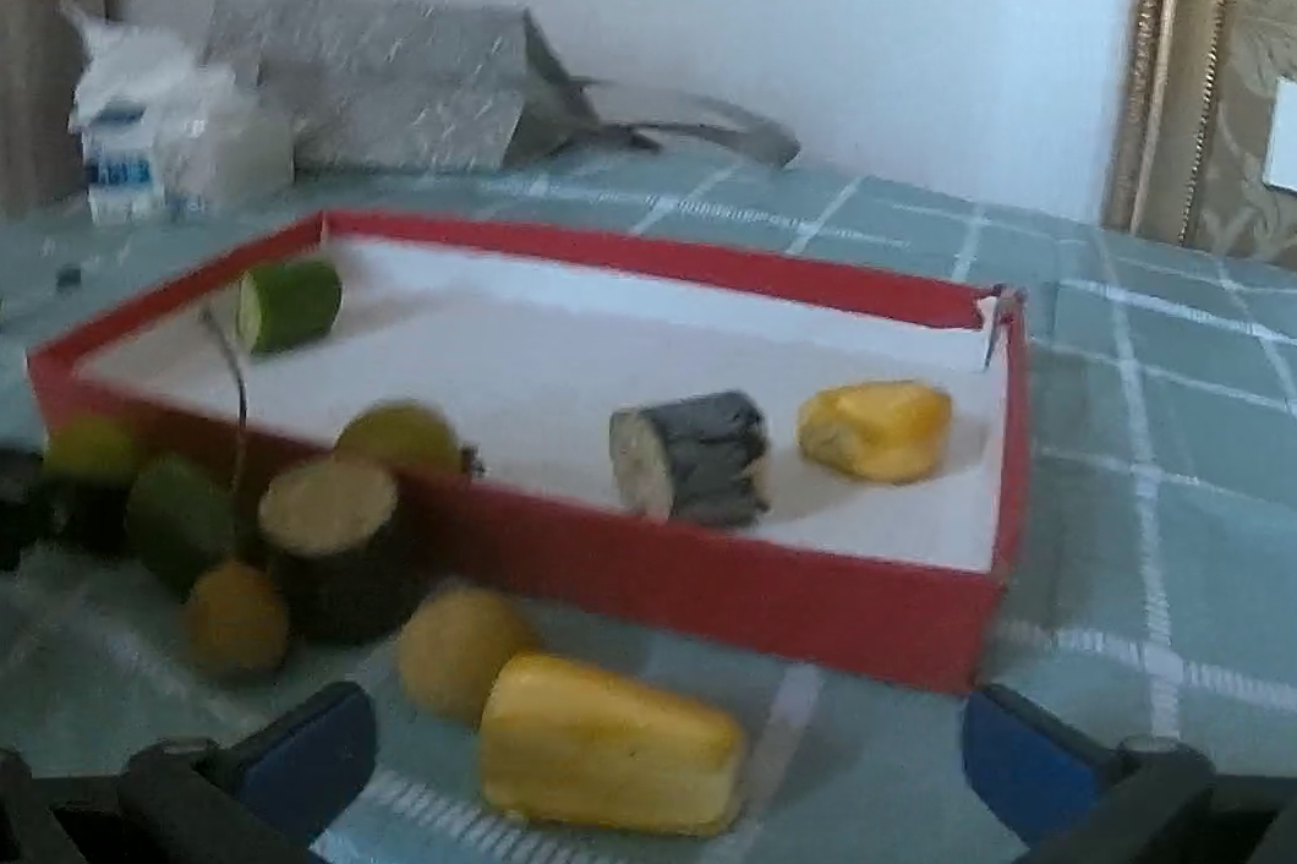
Query: If the items were listed from top to bottom as they appear in the image, would the cut stub @ (687, 458) come before the green chunk @ (285, 309)? Format: JSON
Result: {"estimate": "no"}
Query: Looking from the camera, where would a wedge on the yellow peeled fruit @ (864, 430) stop it from drifting sideways into the green chunk @ (285, 309), left or right? Format: JSON
Result: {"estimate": "left"}
Query: Suppose wrapping paper unrolled sideways across the frame reached the yellow peeled fruit @ (864, 430) first and the green chunk @ (285, 309) second. Which edge, right or left, did it start at? Format: JSON
Result: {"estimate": "right"}
